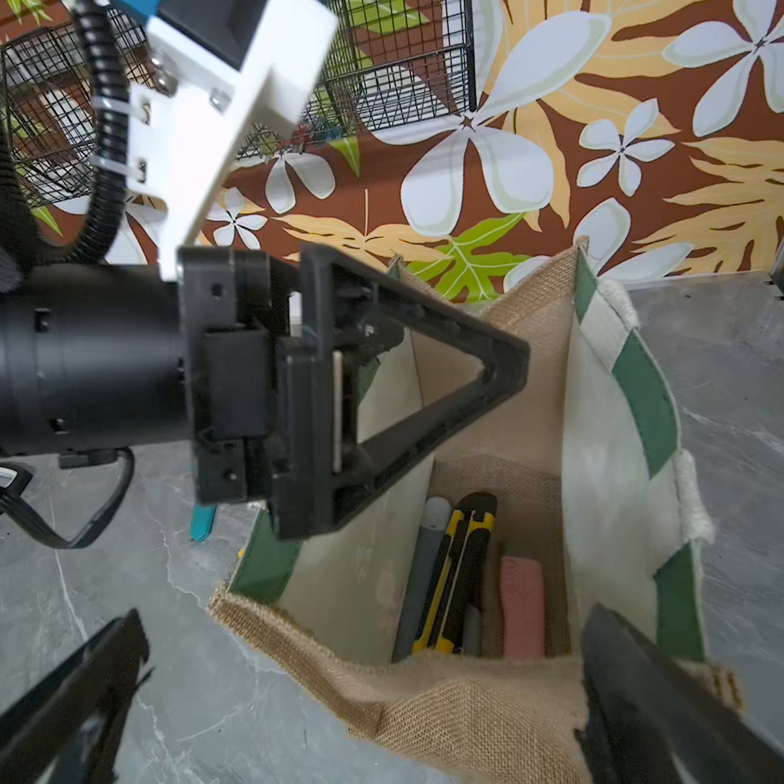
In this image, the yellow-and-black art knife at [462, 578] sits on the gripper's right.
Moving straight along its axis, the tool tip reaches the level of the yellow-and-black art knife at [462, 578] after 0.20 metres.
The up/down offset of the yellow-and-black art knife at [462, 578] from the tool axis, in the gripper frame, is 0.20 metres down.
